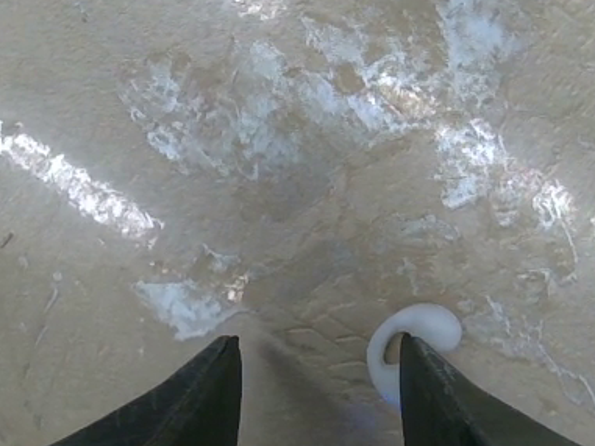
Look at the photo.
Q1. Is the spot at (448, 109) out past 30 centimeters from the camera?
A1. Nope.

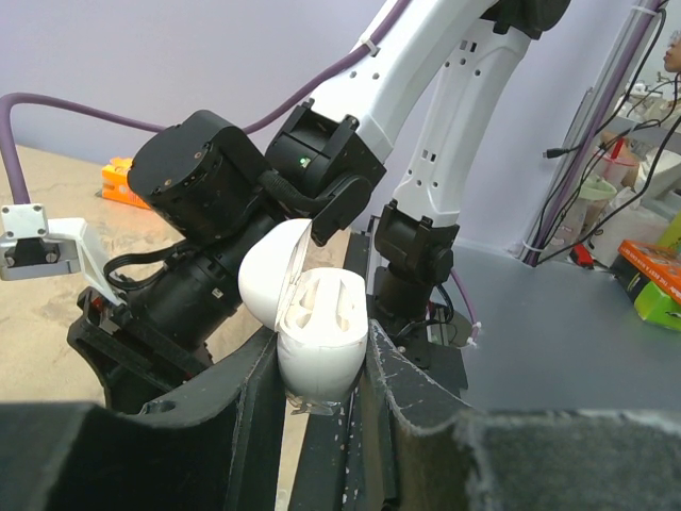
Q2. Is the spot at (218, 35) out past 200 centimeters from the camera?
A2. Nope.

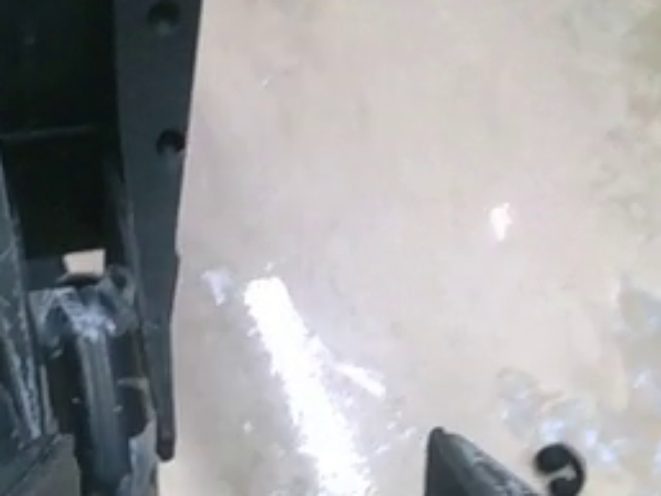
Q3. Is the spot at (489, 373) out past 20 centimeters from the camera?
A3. Yep.

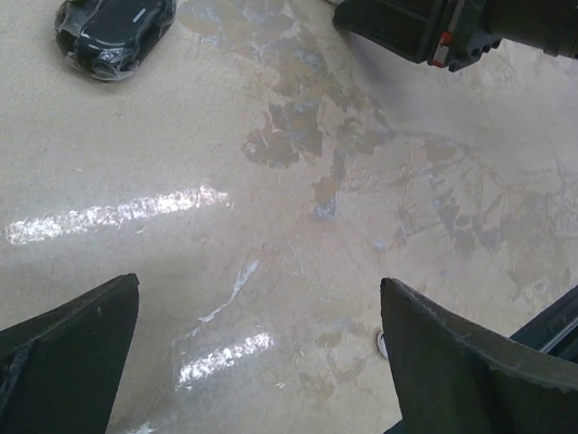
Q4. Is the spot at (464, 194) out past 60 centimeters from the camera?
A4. Nope.

